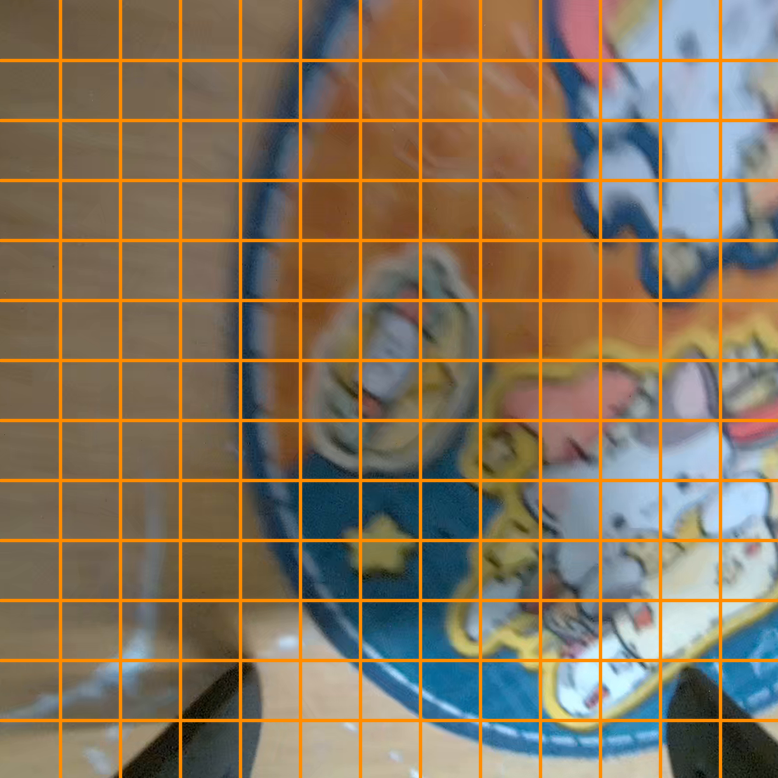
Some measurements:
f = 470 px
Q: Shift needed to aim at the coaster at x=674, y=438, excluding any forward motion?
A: 47 millimetres to the right and 42 millimetres up, roughly.
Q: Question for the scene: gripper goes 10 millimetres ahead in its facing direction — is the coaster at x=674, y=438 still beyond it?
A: yep
